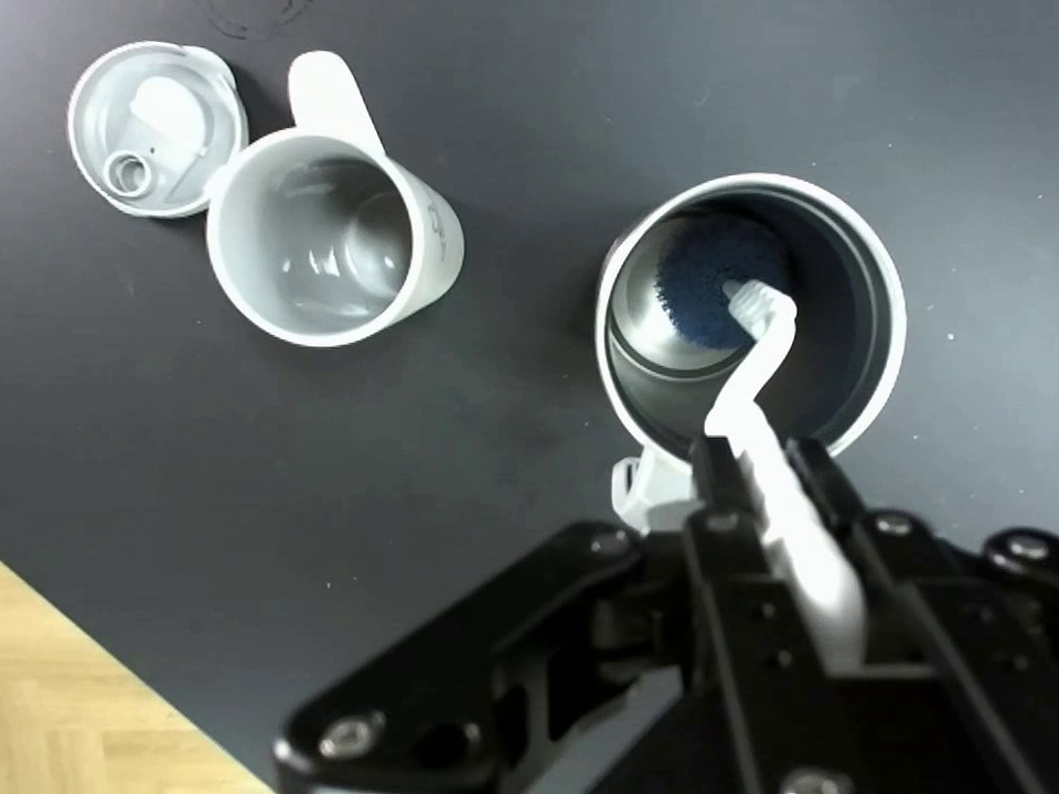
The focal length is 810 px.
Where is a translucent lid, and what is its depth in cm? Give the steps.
Position in the image: (157, 137)
Edges: (67, 130), (247, 130)
Apparent span = 247 - 67 = 180 px
True span ~ 8.9 cm
Depth = focal length * true span / apparent span = 810 * 8.9 / 180 = 40.0 cm
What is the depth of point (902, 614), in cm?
10.4
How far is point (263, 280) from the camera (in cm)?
34.5
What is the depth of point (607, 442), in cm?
46.1
